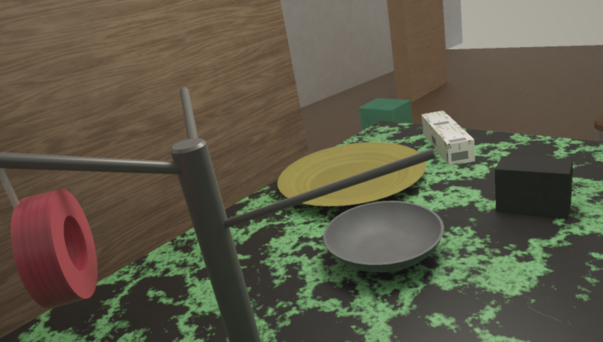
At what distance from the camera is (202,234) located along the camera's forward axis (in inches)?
12.74

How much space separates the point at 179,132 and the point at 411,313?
67.4cm

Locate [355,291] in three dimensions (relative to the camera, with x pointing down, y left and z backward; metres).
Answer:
(0.135, -0.061, -0.525)

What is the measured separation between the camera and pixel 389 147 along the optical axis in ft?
2.788

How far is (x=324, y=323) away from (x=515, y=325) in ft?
0.600

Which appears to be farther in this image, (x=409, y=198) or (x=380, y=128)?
(x=380, y=128)

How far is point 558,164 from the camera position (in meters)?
0.578

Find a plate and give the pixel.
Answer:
(347, 166)

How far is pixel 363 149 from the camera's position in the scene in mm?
870

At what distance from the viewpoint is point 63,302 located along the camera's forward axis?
0.249 metres

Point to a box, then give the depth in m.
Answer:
(448,138), 0.779 m

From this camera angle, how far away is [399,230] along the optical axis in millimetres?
613

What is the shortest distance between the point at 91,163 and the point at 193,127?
147mm

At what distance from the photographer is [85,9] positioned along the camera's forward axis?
0.824 metres

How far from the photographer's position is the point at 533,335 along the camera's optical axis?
0.424 metres

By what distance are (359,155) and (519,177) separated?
0.324 metres

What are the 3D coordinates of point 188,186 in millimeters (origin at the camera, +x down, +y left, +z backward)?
(10, 74, -309)

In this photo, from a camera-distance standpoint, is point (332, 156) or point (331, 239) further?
point (332, 156)

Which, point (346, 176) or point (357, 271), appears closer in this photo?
point (357, 271)
